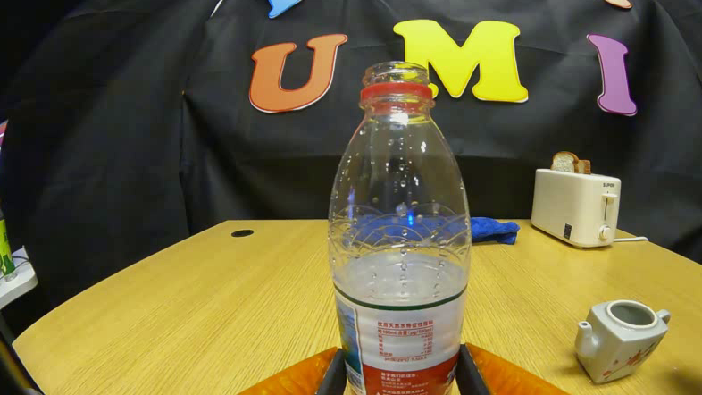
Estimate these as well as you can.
**Let me know whether the spot at (327, 134) is farther from the camera than 2000 mm.**
Nope

**Find the distance between the spot at (506, 62) and the camera. Answer in mm.**
About 578 mm

**Compute the depth of the spot at (228, 369) in camera coordinates. Answer in mm.**
About 178 mm

**How far do you reckon the spot at (327, 134) is from the spot at (507, 189)? Answer in mm.**
About 465 mm

